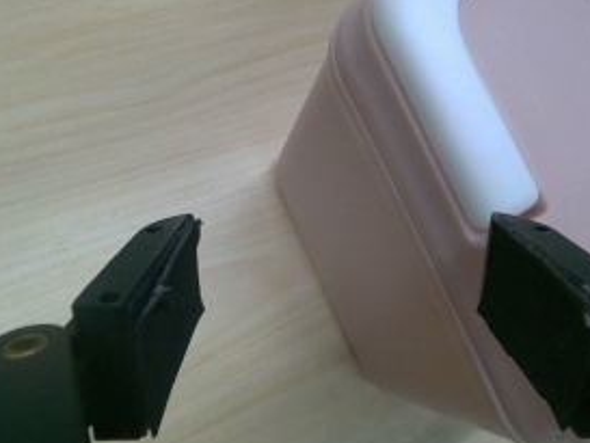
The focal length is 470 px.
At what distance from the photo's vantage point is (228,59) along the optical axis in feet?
0.905

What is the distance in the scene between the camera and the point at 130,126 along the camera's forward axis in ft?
0.833

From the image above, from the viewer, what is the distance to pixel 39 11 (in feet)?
0.838

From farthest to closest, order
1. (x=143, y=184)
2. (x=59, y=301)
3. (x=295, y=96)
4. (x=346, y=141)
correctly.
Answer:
(x=295, y=96) → (x=143, y=184) → (x=59, y=301) → (x=346, y=141)

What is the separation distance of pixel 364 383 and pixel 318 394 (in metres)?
0.026

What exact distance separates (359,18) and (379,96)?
23mm

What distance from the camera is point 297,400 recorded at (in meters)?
0.242

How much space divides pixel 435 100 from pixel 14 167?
0.212 metres

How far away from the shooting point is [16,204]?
9.12 inches

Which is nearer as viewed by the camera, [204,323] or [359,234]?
[359,234]

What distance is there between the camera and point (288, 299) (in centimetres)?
25.3

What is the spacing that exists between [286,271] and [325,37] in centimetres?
15.0

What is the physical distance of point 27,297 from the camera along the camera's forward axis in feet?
0.734

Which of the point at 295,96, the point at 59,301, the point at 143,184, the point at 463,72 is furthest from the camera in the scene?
the point at 295,96

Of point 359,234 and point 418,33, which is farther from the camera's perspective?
point 359,234

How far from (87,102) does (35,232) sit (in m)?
0.074

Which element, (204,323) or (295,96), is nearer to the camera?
(204,323)

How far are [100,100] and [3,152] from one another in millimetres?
55

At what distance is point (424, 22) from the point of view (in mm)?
122

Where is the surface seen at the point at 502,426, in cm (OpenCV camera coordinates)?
(5.9, 5.9, 13.4)

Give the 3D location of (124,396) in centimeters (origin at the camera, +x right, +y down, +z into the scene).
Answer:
(-2.5, 2.6, 7.0)

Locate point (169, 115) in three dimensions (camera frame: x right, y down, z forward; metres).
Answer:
(-0.070, -0.059, 0.260)

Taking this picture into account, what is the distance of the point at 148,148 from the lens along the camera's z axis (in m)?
0.253
